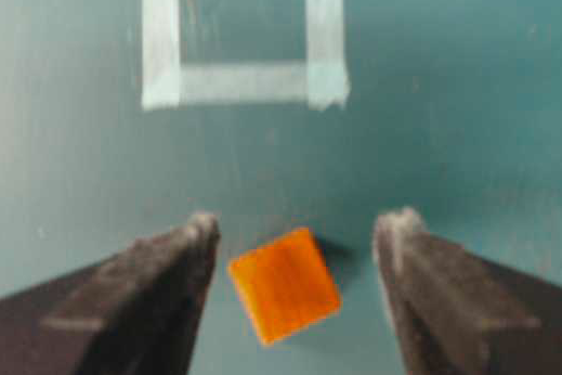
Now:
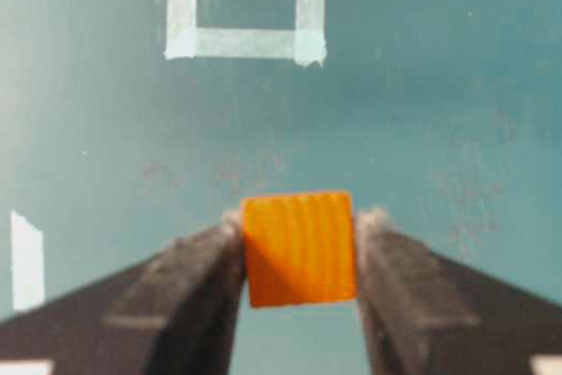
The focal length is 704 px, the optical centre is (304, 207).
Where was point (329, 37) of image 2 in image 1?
[352, 70]
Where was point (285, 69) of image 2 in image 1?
[296, 114]
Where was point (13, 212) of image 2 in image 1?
out of view
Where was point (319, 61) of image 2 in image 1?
[341, 100]
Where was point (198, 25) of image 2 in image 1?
[183, 64]
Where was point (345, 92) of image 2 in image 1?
[375, 139]
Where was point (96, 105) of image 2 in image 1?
[57, 173]
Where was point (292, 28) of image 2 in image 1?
[304, 61]
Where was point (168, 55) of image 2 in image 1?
[146, 103]
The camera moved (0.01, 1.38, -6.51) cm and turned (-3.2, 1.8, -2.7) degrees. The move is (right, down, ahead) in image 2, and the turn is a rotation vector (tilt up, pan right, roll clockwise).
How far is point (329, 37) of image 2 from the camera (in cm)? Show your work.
Same point in image 1: (352, 70)
Lens distortion: small
Without the rotation = (352, 70) rotated by (3.2, -1.8, 2.7) degrees = (338, 31)
Disparity in x = 338 − 329 = 9 px, too small to triangulate
Depth ≈ 28.8 cm
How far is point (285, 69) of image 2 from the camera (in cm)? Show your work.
Same point in image 1: (296, 114)
Lens distortion: small
Without the rotation = (296, 114) rotated by (3.2, -1.8, 2.7) degrees = (279, 73)
Disparity in x = 279 − 285 = -6 px, too small to triangulate
Depth ≈ 28.6 cm
